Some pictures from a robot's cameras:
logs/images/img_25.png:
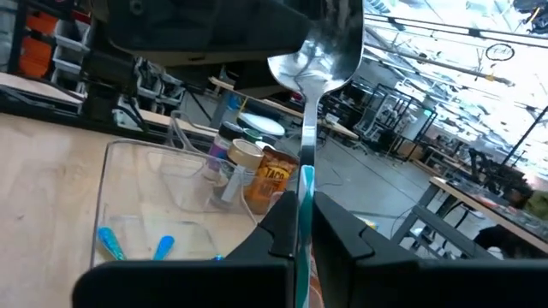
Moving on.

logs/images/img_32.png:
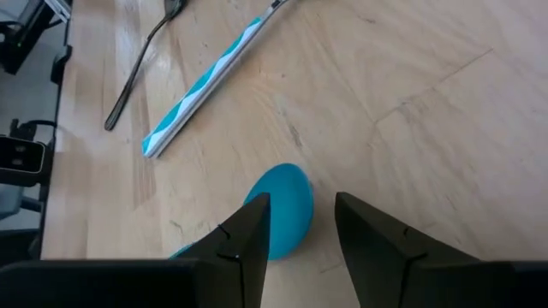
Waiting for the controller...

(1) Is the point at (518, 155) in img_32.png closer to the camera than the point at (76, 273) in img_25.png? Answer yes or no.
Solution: yes
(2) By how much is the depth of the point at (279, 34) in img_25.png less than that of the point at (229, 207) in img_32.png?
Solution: 3.8 cm
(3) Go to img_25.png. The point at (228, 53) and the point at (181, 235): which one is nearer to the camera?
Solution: the point at (228, 53)
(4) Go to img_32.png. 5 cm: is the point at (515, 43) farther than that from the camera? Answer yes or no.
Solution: yes
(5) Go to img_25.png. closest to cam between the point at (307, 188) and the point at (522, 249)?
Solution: the point at (307, 188)
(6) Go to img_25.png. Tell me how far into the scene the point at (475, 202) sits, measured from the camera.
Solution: 196.7 cm
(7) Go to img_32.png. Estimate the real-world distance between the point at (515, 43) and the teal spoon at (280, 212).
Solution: 9.8 cm
